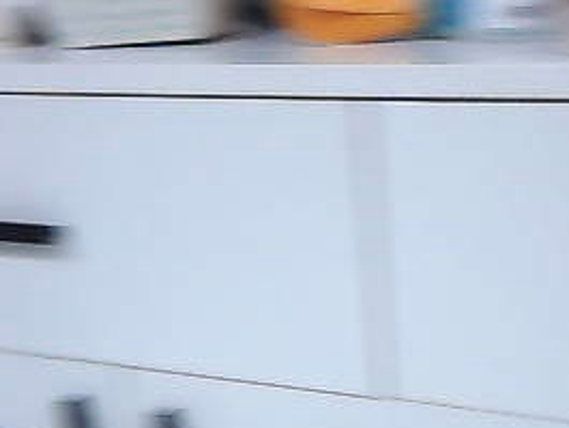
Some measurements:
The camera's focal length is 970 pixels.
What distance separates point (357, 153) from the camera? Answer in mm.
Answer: 576 millimeters, roughly.
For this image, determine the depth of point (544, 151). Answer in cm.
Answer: Looks like 52.6 centimeters.
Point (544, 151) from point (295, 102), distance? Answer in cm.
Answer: 15.1 centimeters
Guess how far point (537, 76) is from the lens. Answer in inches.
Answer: The camera is 20.3 inches from point (537, 76).
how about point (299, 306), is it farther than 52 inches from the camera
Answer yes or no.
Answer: No
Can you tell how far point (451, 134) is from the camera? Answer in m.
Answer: About 0.546 meters.
